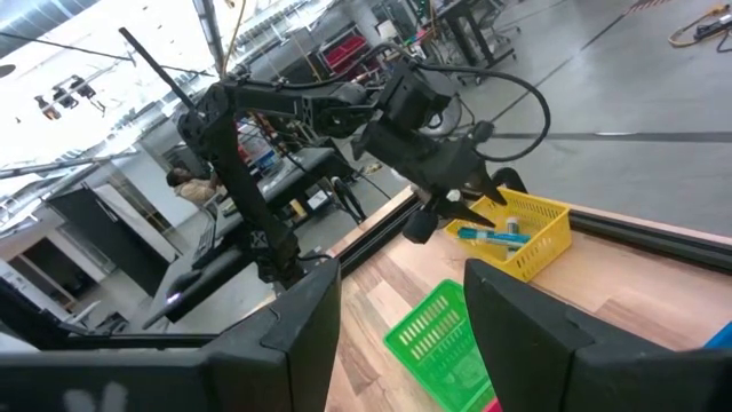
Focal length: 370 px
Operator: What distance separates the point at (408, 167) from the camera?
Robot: 474 millimeters
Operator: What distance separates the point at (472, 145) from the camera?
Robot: 478 millimeters
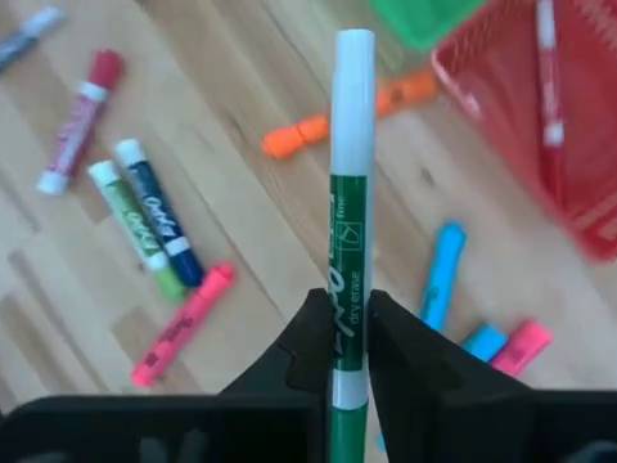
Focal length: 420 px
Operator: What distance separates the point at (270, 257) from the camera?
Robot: 315 millimeters
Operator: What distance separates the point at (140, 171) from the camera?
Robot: 309 millimeters
